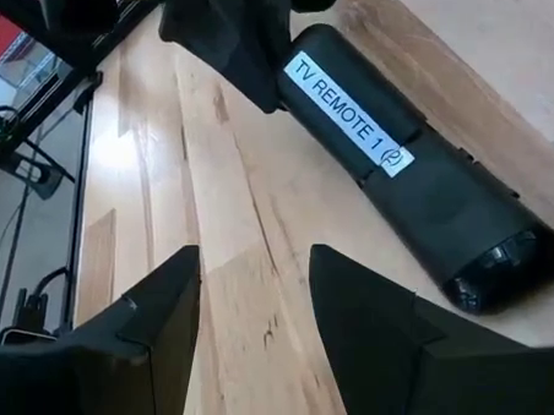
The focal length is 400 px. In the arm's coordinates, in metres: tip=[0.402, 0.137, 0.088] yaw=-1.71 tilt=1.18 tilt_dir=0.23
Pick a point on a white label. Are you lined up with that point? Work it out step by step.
White label: at (389, 156)
Going straight down, the gripper lands at: (386, 344)
Gap right in the picture: about 0.033 m
Gap up in the picture: about 0.052 m
Picture right, in the arm's axes = (cos(yaw), sin(yaw)) = (cos(-1.71), sin(-1.71)) = (-0.139, -0.990)
Picture up, in the arm's axes = (-sin(yaw), cos(yaw)) = (0.990, -0.139)
Move = gap right * picture right + gap up * picture up = 0.033 * (-0.139, -0.990) + 0.052 * (0.990, -0.139) = (0.047, -0.040) m
Goal = tip + move = (0.402, 0.137) + (0.047, -0.040) = (0.449, 0.097) m
Distance to move = sqrt(0.047^2 + (-0.040)^2) = 0.062 m
Lined up (within 0.02 m)? 0.062 >= 0.02, so no
